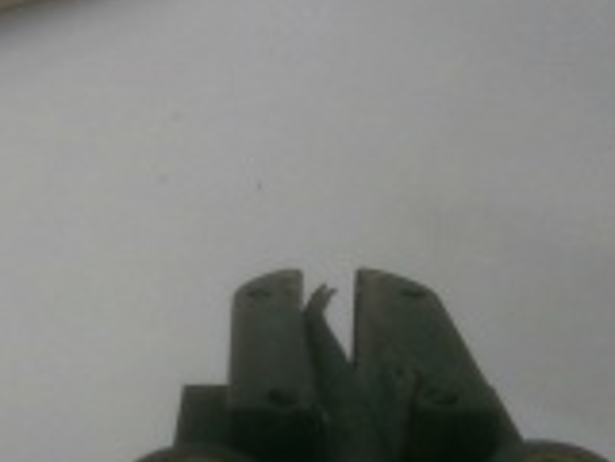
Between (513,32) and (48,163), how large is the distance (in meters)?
0.10

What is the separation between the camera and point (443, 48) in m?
0.17

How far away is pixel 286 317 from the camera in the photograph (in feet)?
0.32

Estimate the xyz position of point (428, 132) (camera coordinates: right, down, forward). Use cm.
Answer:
(2.2, -1.8, 16.1)

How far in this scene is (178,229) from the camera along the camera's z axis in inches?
6.57

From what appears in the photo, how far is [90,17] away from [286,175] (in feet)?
0.20

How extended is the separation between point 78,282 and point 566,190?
3.78 inches

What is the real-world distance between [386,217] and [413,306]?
60 mm

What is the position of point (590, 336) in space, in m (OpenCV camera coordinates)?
(0.048, 0.018, 0.145)

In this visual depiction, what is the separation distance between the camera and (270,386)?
3.23 inches

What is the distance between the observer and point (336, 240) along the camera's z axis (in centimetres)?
15.9

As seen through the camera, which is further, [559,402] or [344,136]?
[344,136]

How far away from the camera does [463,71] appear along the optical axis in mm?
163

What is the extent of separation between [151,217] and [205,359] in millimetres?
32

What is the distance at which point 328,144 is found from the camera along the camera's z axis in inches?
6.50

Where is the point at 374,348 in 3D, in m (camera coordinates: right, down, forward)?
(0.007, 0.013, 0.092)

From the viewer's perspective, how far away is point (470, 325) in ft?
0.49

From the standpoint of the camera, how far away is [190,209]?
0.17m

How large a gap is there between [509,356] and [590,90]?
51 millimetres
